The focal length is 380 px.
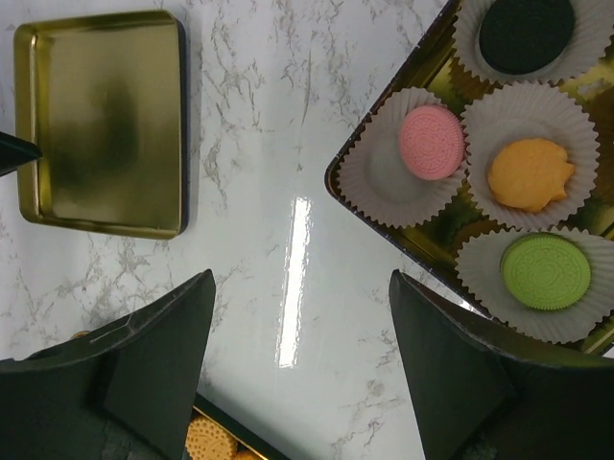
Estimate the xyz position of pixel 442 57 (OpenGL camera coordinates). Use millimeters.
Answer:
(81, 102, -220)

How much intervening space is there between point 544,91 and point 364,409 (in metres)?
0.242

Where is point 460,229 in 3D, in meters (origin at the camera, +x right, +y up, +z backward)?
(0.096, 0.001, -0.231)

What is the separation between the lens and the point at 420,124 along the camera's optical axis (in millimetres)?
218

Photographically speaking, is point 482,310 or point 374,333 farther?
point 374,333

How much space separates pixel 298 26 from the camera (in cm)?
26.3

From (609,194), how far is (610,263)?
43mm

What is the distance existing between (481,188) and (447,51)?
83 mm

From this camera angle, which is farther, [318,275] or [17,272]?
[17,272]

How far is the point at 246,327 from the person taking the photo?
1.007ft

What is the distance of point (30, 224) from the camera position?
0.368m

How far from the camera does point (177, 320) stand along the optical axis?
0.106 meters

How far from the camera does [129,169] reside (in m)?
0.322

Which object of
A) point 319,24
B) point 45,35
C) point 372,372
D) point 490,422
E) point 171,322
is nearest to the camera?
point 490,422

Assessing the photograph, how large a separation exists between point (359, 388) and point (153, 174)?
239 millimetres

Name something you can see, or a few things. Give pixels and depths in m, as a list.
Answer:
- gold tin (413,247): 0.219 m

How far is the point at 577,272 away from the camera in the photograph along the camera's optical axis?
209mm

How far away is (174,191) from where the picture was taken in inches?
12.24
